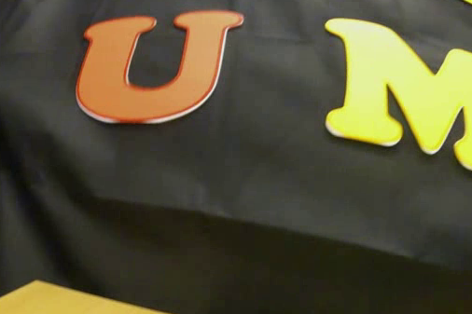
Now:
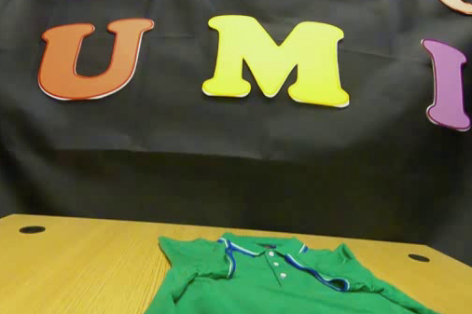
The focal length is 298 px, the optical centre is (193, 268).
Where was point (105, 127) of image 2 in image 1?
[170, 172]
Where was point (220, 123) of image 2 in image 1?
[350, 187]
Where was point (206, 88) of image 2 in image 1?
[333, 122]
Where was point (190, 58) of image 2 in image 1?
[303, 72]
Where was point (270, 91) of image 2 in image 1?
[429, 144]
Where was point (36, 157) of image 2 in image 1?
[71, 206]
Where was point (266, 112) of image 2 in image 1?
[419, 178]
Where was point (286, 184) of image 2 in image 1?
[425, 293]
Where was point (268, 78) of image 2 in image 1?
[425, 122]
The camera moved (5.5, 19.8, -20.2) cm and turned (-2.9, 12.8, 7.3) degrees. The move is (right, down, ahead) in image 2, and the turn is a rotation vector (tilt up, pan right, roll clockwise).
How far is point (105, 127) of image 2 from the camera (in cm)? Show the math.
Match in image 1: (170, 172)
Lens distortion: too large to triangulate
Estimated depth ≈ 59.8 cm
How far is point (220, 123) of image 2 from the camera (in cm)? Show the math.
Match in image 1: (350, 187)
Lens distortion: too large to triangulate
Estimated depth ≈ 58.8 cm
